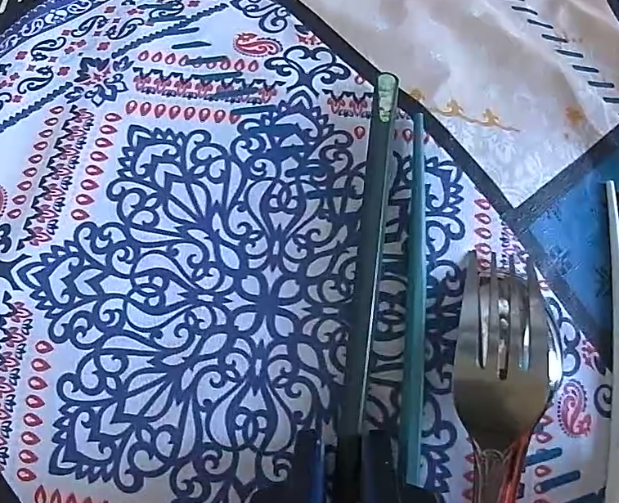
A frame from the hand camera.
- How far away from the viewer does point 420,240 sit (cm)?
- It's 14.3cm away.
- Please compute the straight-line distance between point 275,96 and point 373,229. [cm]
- Around 6.0cm.
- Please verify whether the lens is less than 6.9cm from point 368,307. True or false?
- false
